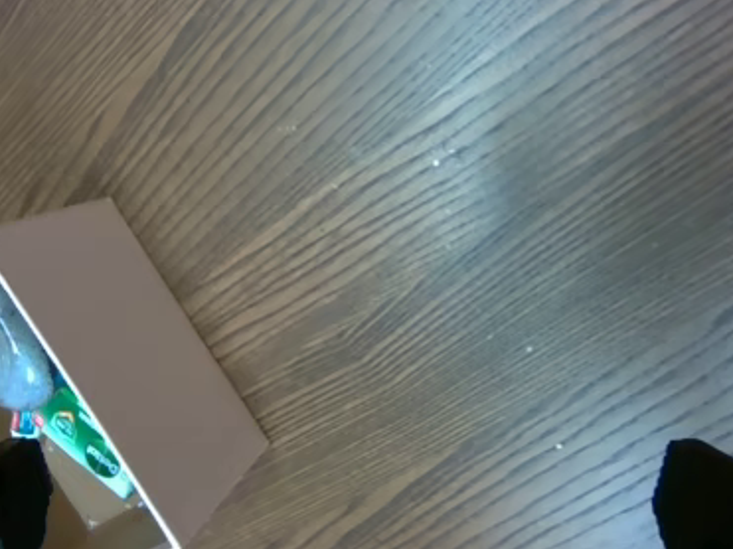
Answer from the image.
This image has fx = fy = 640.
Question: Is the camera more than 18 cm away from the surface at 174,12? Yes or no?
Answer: yes

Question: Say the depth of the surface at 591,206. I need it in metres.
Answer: around 0.316 m

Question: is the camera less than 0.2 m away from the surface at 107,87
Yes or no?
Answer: no

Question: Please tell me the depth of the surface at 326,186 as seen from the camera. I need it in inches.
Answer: around 13.9 in

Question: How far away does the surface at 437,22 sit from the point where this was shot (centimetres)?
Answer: around 31.3 cm

